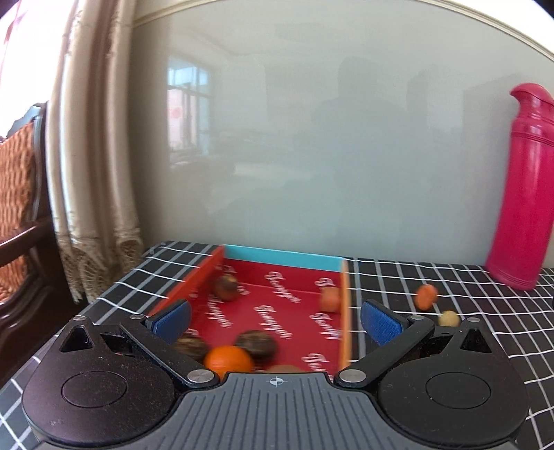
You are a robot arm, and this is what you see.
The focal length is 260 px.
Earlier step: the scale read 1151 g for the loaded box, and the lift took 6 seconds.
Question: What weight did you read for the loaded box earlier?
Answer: 1151 g

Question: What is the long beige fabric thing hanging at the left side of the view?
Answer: A curtain

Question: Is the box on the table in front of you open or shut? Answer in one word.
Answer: Open

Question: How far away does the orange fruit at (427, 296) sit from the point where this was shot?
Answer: Approx. 11.9 in

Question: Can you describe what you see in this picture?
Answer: Black gripper fingers with blue pads are in front of a table with a checked cover, holding an open box of round brown and orange items, with a tall pink container at the right and a curtain and chair at the left.

